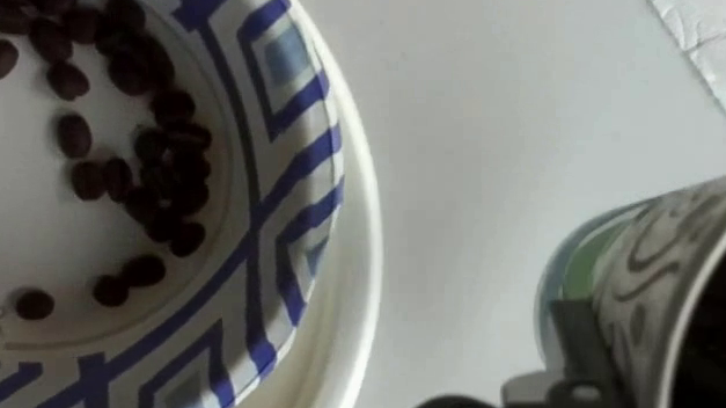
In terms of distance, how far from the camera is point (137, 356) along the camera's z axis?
23.3 cm

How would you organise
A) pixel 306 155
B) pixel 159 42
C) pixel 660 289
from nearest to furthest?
pixel 660 289 → pixel 306 155 → pixel 159 42

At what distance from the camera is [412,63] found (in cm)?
25.0

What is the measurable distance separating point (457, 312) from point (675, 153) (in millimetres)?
89

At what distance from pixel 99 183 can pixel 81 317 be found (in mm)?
38

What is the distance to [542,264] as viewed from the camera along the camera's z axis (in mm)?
268

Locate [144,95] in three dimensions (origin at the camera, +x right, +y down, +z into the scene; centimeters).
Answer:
(-5.8, -2.8, 23.6)

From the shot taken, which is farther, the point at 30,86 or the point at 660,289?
the point at 30,86

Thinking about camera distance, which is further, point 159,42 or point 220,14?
point 159,42

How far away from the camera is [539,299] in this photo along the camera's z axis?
0.816 feet

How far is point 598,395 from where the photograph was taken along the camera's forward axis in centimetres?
12.2

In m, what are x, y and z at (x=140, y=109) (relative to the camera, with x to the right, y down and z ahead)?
(-0.059, -0.025, 0.237)

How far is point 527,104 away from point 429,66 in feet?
0.109

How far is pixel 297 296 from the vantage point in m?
0.215

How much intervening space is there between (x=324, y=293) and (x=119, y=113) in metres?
0.072

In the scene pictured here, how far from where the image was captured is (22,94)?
0.757ft

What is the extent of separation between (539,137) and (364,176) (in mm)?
63

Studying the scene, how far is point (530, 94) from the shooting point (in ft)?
0.850

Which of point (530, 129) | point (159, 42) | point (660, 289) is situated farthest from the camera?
point (530, 129)

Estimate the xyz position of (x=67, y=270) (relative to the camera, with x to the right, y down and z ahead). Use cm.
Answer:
(-7.9, 1.8, 23.9)

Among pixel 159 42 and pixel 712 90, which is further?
pixel 712 90

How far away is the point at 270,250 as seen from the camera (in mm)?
222
